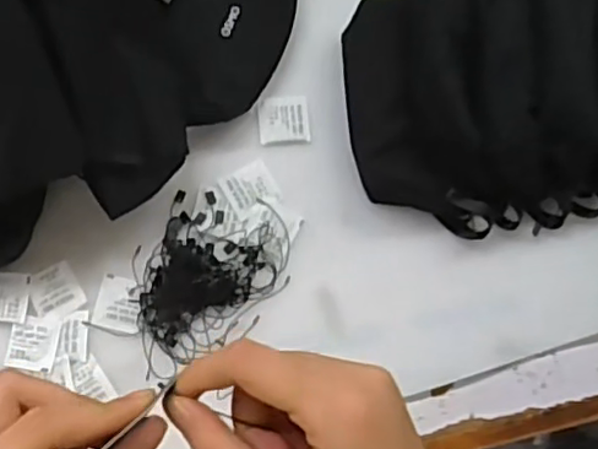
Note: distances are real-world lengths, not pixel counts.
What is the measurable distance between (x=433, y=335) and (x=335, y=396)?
1.193 feet

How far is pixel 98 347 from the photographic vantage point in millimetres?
555

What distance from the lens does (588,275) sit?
2.015 ft

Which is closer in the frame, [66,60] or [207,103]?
[66,60]

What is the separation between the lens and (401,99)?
58.1cm

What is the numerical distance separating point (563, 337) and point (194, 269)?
0.306 m

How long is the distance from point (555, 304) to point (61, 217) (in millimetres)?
411

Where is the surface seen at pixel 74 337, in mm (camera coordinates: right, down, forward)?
(-177, 89, 550)

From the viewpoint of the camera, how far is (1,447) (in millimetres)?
235

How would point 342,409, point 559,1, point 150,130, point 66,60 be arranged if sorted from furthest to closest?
point 559,1
point 150,130
point 66,60
point 342,409

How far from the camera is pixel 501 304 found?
0.614 metres

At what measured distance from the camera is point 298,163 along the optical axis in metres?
0.603

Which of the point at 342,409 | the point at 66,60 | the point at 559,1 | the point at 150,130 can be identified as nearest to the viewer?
the point at 342,409

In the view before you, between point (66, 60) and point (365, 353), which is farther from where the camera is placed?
point (365, 353)

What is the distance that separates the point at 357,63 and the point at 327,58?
3.4 centimetres

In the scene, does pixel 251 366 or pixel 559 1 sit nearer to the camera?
pixel 251 366

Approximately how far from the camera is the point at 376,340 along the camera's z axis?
59.5cm

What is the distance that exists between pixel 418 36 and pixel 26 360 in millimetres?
400

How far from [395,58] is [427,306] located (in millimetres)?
203

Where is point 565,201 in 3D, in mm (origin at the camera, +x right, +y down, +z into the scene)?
(215, -18, 614)

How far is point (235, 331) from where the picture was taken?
0.571 m

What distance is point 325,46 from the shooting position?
623 mm

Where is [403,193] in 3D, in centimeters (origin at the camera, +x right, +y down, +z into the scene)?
(8.3, -2.5, 59.6)
